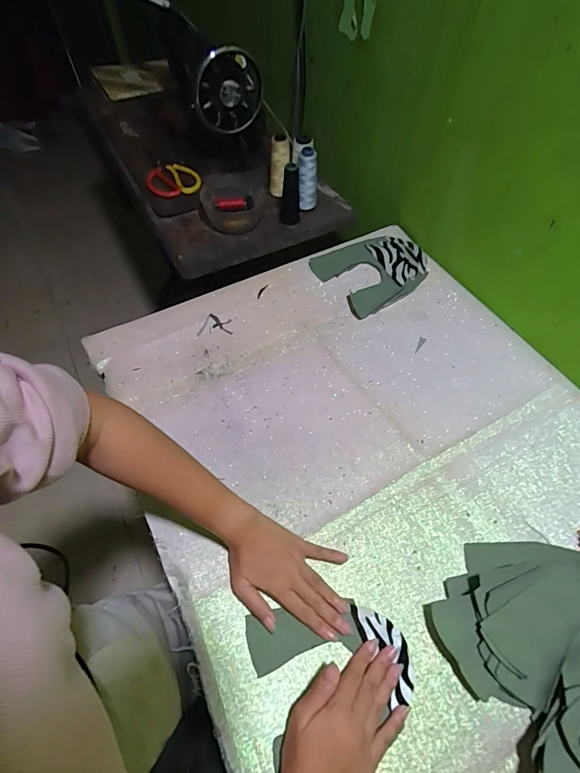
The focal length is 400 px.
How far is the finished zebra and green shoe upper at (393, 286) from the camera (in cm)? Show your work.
Edge pixels: (322, 282), (408, 238)
Actual span ≈ 17.4 cm
Apparent span = √((408 - 322)² + (282 - 238)²) = 97 px
Distance = focal length × actual span / apparent span = 400 × 17.4 / 97 = 71.8 cm
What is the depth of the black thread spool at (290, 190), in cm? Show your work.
Edge pixels: (290, 162), (289, 226)
Actual span ≈ 12.3 cm
Apparent span = √((290 - 289)² + (226 - 162)²) = 64 px
Distance = focal length × actual span / apparent span = 400 × 12.3 / 64 = 76.9 cm
